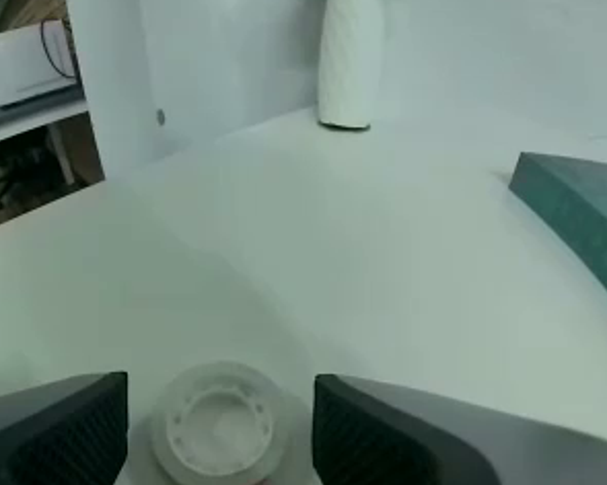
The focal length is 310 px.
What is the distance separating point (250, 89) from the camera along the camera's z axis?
1.751ft

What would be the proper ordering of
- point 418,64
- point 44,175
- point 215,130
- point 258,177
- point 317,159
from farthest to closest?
point 44,175, point 215,130, point 418,64, point 317,159, point 258,177

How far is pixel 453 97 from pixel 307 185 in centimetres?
25.0

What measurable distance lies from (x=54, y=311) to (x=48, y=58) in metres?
1.091

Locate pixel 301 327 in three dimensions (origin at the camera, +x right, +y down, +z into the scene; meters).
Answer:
(0.000, 0.040, 0.145)

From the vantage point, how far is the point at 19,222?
18.3 centimetres

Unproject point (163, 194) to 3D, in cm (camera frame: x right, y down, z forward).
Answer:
(-11.1, -3.9, 22.9)

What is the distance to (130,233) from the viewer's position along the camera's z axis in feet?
0.616

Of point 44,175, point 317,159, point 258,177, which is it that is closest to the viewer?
point 258,177

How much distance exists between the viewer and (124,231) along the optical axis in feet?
0.618

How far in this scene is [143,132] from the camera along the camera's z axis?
1.617ft

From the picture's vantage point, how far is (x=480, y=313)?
15.6cm

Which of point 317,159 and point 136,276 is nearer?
point 136,276

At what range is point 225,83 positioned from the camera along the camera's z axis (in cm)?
52.0

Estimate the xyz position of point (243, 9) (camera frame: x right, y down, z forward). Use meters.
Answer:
(-0.085, -0.403, 0.450)

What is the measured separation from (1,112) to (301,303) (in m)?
1.129

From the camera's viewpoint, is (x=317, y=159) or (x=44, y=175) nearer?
(x=317, y=159)

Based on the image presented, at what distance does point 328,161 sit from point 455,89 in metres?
0.208

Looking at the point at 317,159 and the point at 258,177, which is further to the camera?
the point at 317,159

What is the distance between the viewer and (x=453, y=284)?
0.171m

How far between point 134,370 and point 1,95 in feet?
3.661

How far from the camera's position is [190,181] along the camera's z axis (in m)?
0.246

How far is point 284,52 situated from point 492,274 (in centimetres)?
45.0
